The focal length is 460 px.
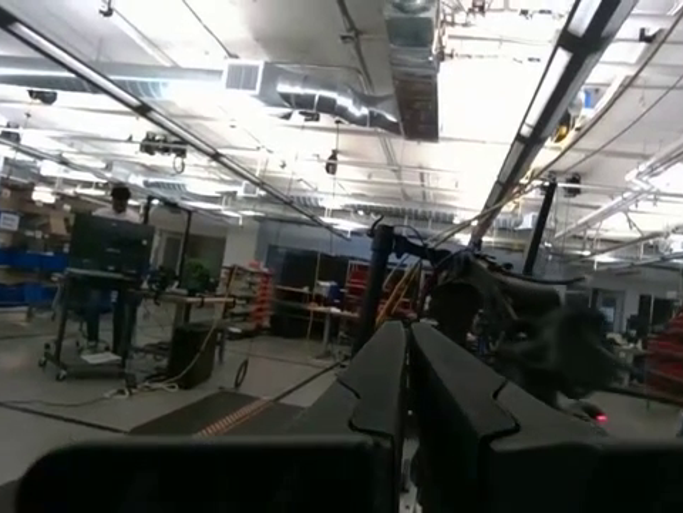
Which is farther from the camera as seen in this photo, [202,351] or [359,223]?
[359,223]

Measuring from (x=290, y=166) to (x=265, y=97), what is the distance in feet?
6.445

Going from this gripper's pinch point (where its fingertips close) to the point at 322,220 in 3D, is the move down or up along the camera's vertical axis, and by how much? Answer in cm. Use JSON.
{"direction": "up", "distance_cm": 47.6}

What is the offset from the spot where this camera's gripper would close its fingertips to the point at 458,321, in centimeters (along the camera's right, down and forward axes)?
(17.1, 8.3, 61.6)

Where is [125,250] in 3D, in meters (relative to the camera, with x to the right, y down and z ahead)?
(-2.026, -0.060, 4.443)

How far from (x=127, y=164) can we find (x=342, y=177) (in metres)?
2.591

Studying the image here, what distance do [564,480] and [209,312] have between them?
5.135 metres

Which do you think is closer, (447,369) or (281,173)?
(447,369)

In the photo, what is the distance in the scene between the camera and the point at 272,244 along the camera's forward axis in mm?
5906

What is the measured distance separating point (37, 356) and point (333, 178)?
3582 mm

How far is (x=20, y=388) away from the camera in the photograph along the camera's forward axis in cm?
359.7

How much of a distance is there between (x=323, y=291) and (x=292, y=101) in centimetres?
263.1

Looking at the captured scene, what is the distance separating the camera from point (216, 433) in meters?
3.164

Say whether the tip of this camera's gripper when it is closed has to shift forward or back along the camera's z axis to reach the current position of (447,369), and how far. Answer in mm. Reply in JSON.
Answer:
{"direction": "back", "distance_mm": 30}

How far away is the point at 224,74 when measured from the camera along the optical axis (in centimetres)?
372.4

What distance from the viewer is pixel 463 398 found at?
6.8 centimetres

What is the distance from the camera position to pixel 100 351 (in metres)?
4.457

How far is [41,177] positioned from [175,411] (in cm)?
363.1

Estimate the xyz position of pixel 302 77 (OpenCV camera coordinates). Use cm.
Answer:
(-31.1, -143.7, 373.4)

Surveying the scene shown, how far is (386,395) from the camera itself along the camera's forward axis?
69 millimetres

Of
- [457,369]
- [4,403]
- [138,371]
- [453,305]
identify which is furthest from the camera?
[138,371]

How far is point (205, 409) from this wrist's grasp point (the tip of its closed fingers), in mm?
3865

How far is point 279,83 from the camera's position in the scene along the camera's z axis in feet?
12.223

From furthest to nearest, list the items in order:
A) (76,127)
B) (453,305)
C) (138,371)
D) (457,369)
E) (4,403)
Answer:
(76,127)
(138,371)
(4,403)
(453,305)
(457,369)

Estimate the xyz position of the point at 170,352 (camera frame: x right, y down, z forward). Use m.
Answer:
(-1.603, 0.902, 4.394)

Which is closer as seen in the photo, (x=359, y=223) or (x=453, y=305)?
(x=453, y=305)

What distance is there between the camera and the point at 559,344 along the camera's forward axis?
39.9cm
